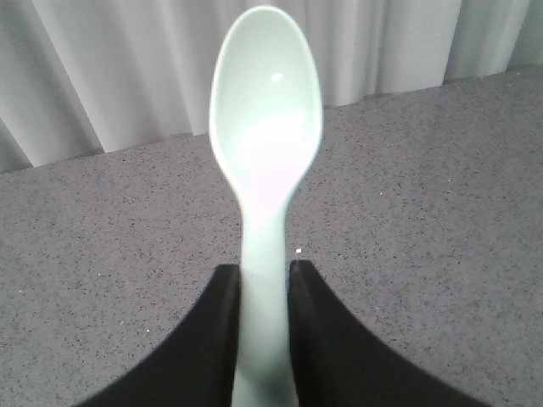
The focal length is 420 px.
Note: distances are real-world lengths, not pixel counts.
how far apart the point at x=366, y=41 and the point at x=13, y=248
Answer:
56.8 cm.
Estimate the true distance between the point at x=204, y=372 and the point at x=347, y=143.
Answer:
57.3 cm.
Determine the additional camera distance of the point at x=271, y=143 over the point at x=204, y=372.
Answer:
8.3 cm.
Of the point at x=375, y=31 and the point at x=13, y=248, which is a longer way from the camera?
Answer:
The point at x=375, y=31.
